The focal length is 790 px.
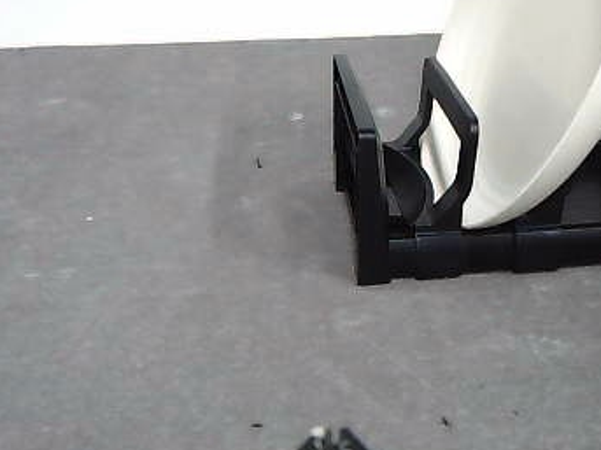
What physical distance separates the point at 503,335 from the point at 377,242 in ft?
0.24

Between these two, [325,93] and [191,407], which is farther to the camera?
[325,93]

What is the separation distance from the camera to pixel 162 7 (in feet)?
2.38

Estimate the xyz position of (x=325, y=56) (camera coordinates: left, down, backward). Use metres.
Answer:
(-0.021, -0.143, -0.695)

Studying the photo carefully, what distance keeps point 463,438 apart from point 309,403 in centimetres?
6.1

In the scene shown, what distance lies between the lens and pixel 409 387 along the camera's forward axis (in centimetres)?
31.4

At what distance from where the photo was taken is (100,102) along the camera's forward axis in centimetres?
61.1

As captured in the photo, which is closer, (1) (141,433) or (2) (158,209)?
(1) (141,433)

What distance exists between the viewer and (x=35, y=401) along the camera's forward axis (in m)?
0.31

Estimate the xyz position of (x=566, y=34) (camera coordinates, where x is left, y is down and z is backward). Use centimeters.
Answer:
(-13.1, -9.3, -39.6)

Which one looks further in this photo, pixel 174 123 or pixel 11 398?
pixel 174 123

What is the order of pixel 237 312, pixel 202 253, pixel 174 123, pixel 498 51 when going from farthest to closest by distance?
pixel 174 123 > pixel 498 51 > pixel 202 253 > pixel 237 312

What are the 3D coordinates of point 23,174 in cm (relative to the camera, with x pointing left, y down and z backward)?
(17.0, -3.0, -50.2)

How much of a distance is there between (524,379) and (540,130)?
5.08 inches

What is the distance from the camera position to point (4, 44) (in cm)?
73.2

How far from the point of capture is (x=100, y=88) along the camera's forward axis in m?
0.64

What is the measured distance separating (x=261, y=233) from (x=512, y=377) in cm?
16.5

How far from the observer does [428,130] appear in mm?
470

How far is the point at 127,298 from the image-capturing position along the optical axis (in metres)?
0.38

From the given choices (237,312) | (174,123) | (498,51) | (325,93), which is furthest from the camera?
(325,93)

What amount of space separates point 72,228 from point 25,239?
0.03 metres

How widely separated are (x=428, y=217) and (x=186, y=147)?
201 mm

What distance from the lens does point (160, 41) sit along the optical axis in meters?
0.74
